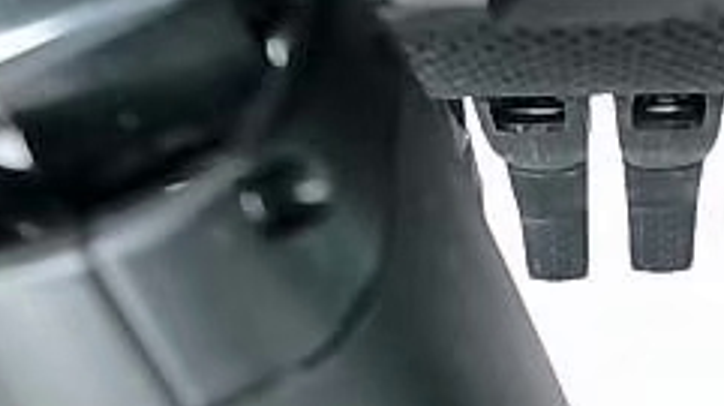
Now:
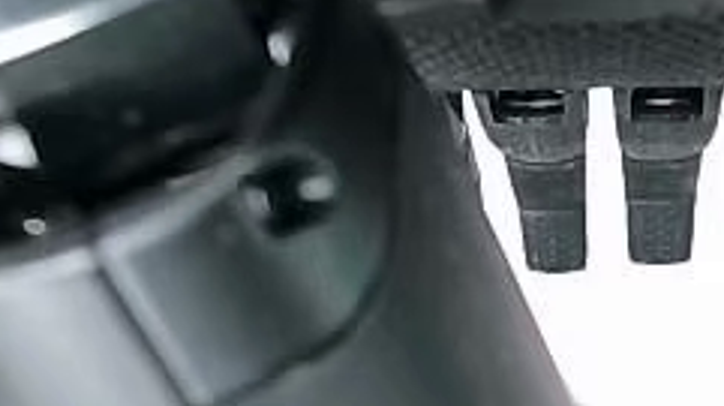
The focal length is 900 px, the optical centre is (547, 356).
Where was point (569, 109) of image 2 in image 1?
on the gripper
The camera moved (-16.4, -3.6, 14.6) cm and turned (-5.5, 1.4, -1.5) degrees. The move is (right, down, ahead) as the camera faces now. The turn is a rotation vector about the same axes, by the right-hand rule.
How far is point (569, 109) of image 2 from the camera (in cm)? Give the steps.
In image 1: it moves with the camera, so can't triangulate
Estimated depth: about 12.2 cm
